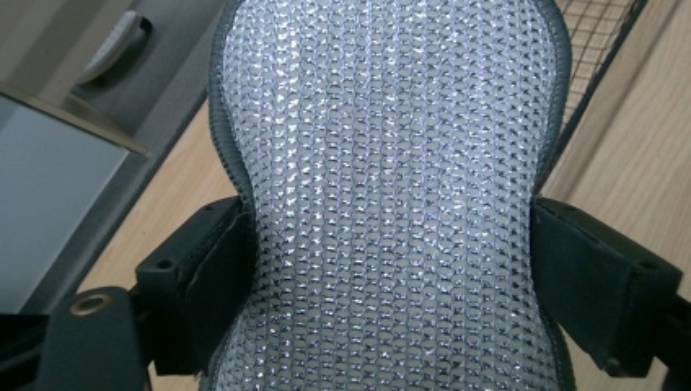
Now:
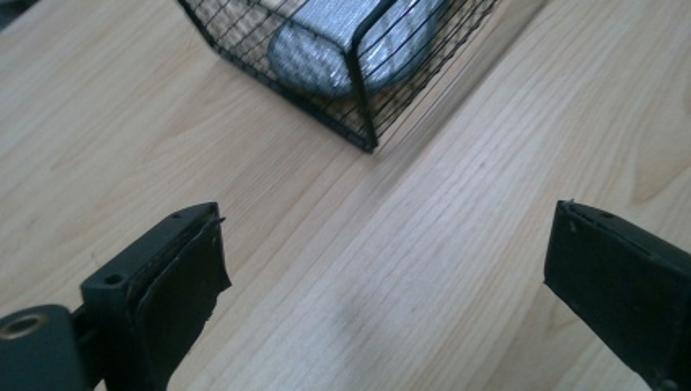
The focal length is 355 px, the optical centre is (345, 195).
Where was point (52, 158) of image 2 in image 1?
hidden
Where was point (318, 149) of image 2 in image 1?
hidden
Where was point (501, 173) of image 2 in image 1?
hidden
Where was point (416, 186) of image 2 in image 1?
hidden
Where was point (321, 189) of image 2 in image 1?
hidden
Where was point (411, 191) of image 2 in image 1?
hidden
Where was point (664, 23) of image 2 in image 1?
out of view
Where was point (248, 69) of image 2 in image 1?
hidden
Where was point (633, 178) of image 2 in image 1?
out of view
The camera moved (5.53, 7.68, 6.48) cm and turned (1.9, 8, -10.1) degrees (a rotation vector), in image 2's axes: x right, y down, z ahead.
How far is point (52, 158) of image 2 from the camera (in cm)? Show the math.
In image 1: hidden, so can't triangulate
Estimated depth ≈ 24.5 cm
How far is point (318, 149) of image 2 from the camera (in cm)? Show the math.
In image 1: hidden, so can't triangulate
Estimated depth ≈ 20.5 cm
